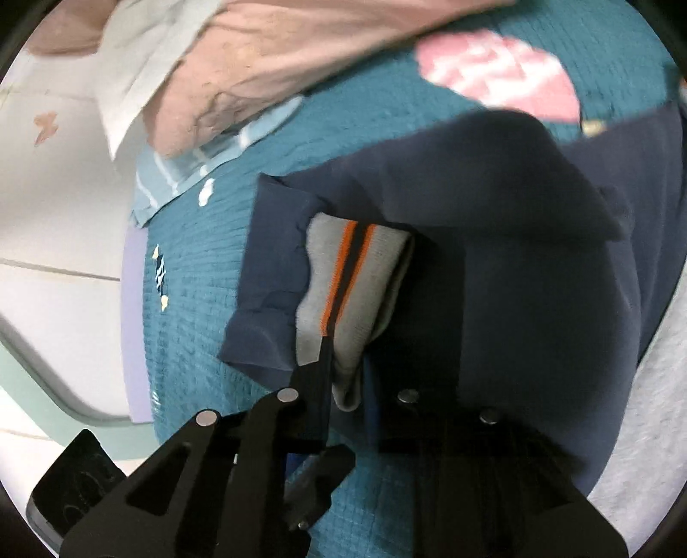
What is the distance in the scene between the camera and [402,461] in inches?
4.42

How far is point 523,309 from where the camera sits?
85mm

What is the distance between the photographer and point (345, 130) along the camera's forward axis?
0.150 meters

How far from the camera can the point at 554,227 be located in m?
0.077

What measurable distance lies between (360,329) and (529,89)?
0.145 metres

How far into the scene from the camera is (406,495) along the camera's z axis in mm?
105

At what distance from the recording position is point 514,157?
0.282 ft

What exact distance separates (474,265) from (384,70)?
137mm

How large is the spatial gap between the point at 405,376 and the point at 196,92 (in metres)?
0.252

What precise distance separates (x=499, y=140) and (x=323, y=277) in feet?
0.347

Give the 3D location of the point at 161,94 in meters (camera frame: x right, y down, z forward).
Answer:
(-0.162, -0.164, 0.148)

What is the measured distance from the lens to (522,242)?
86mm

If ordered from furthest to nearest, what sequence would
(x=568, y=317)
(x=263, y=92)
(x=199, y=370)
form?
(x=199, y=370)
(x=263, y=92)
(x=568, y=317)

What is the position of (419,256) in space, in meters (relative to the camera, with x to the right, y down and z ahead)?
(0.034, -0.010, 0.116)

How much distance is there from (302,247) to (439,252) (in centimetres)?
6.9

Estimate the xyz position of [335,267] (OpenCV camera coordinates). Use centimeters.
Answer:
(-0.4, -0.5, 12.5)

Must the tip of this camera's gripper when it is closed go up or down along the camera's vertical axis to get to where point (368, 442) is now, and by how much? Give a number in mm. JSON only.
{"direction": "down", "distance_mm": 53}

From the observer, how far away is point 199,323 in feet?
0.885

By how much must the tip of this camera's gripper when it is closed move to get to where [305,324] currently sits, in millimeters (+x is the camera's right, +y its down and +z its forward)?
(-21, -13, 7)

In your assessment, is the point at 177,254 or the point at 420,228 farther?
the point at 177,254

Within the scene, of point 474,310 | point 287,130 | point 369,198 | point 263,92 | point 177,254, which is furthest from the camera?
point 177,254

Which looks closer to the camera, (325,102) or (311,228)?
(311,228)

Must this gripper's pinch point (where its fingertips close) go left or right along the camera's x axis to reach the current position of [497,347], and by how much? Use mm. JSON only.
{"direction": "right", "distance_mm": 61}

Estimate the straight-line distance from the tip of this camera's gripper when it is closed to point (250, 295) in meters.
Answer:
0.073

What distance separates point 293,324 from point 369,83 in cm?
16.0

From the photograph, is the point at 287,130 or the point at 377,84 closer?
the point at 377,84

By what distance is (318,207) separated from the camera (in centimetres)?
13.6
